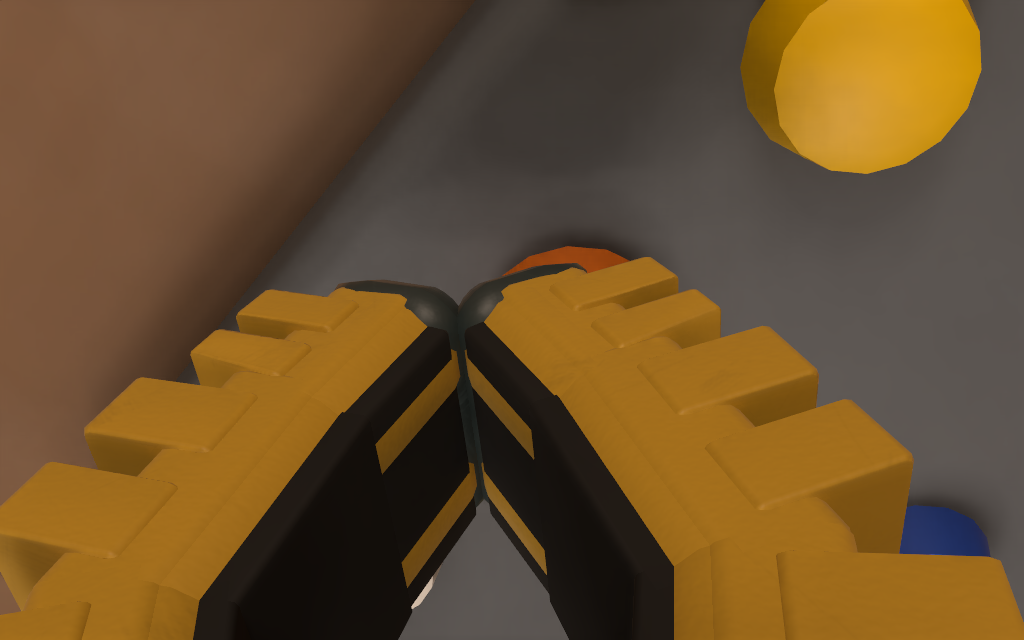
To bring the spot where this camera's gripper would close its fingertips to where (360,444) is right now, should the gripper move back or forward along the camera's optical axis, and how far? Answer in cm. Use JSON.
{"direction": "back", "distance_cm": 2.2}

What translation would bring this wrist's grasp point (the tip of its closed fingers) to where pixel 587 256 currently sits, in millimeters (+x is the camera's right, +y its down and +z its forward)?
(17, -23, 41)

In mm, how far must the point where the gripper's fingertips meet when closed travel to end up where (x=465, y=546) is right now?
85

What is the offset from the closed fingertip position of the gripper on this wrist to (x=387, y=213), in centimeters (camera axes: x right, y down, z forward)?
(-1.5, -3.0, 3.9)

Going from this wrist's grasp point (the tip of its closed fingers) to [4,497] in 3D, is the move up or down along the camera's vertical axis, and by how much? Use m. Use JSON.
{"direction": "down", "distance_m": 0.028}

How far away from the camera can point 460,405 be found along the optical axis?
0.382ft

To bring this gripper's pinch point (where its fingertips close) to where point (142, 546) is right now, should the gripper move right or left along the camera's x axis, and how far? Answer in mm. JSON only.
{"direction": "left", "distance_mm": 26}

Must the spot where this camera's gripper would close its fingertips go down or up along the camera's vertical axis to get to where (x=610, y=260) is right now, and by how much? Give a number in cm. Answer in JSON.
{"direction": "up", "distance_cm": 2.2}

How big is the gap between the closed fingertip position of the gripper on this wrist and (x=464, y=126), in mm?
52

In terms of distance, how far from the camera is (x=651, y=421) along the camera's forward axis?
0.088m

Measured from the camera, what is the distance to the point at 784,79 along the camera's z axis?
0.134 metres

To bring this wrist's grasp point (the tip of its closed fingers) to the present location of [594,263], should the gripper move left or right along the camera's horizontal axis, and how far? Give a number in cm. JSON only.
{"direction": "right", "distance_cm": 1.8}

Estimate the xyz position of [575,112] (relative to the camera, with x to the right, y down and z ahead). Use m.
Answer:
(0.010, -0.031, 0.147)

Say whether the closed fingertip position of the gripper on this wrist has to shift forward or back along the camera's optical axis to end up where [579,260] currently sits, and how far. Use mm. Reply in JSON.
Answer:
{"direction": "forward", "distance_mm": 40}

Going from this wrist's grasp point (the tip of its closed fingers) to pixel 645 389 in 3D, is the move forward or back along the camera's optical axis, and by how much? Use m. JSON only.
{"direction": "back", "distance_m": 0.025}

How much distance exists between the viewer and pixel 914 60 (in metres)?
0.131

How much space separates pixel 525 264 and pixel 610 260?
0.014 metres

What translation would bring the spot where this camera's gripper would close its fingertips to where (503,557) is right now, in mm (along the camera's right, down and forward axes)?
(3, 35, 81)
